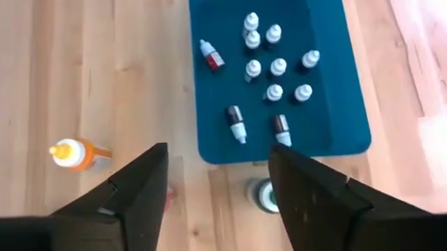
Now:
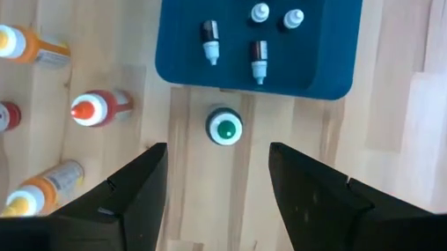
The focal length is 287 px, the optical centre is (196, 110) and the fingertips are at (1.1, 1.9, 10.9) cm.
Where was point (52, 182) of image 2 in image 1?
out of view
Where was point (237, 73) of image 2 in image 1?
[265, 146]
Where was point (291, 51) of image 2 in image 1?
[307, 119]
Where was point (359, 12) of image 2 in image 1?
[357, 76]
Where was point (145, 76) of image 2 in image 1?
[183, 165]
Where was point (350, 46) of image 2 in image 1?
[358, 105]
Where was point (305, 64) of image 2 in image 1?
[323, 128]
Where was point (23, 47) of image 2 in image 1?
[83, 156]
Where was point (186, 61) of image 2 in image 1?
[218, 143]
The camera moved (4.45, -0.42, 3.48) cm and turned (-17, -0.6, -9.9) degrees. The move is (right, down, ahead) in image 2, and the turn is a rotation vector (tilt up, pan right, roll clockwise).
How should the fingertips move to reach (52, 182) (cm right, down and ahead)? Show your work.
Same point in image 1: out of view, so can't triangulate
Estimated depth ≈ 28.0 cm
Right of the camera ≈ -14.2 cm
Down from the camera ≈ 7.1 cm
Offset = (right, down, depth) - fingertips = (-14.2, 7.1, 28.0) - (1.1, 1.9, 10.9) = (-15.3, 5.2, 17.1) cm
If I closed now, would that point be between the fingertips? no
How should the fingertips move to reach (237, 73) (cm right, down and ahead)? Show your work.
Same point in image 1: (265, 146)
Lens distortion: small
Without the rotation = (265, 146) rotated by (17, 0.6, 9.9) degrees = (268, 72)
Disparity in x = 268 - 237 = 31 px
Pixels from centre = 268 - 196 = 72 px
Depth = (focal length × move right - pixels from centre × move ahead) / disparity = (287 × 4.45 - 72 × 3.48) / 31 = (1277.15 - 250.56) / 31 = 1026.59 / 31 = 33.1 cm
Right of the camera = (x - centre x) × depth / focal length = (237 - 196) × 33.1 / 287 = 4.7 cm
Down from the camera = (y - centre y) × depth / focal length = (73 - 110) × 33.1 / 287 = -4.3 cm
Offset = (right, down, depth) - fingertips = (4.7, -4.3, 33.1) - (1.1, 1.9, 10.9) = (3.6, -6.2, 22.2) cm
If I closed now, would that point be between the fingertips? no
